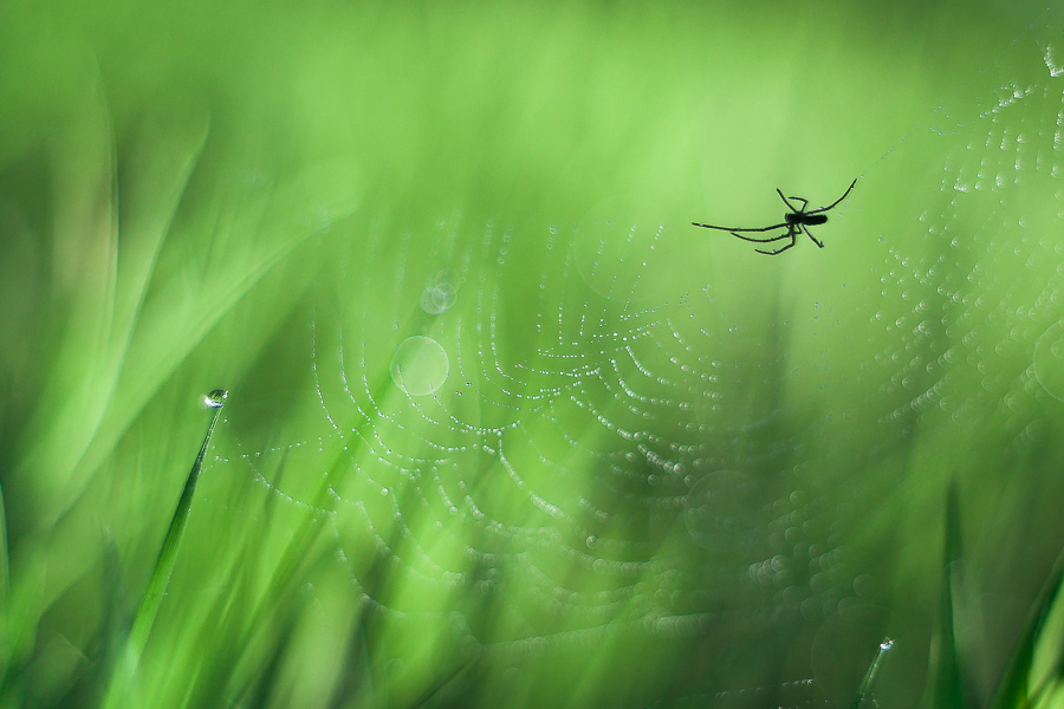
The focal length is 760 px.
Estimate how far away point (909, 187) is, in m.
0.135
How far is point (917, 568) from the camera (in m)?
0.097
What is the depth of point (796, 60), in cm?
14.7
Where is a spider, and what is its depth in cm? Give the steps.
Pixel: (790, 222)
Endpoints: (692, 225), (856, 183)
Size in the image = sqrt((856 - 692)^2 + (225 - 183)^2) = 169 px
Real size: about 2.5 cm
Distance from the camera = focal length * real size / size in the image = 760 * 2.5 / 169 = 11.2 cm
